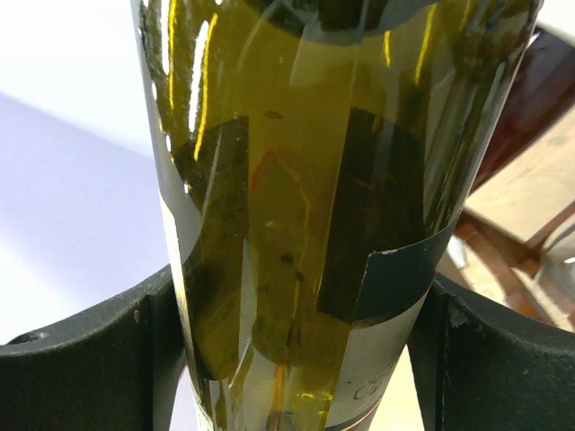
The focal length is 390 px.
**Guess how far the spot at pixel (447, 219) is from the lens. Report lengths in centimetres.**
7.6 centimetres

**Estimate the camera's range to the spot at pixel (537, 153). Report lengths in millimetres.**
493 millimetres

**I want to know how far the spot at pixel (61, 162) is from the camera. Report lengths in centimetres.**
88.1 centimetres

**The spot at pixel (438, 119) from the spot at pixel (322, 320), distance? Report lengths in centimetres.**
4.4 centimetres

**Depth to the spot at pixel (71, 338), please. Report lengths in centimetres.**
7.2 centimetres

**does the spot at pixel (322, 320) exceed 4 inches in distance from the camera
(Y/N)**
N

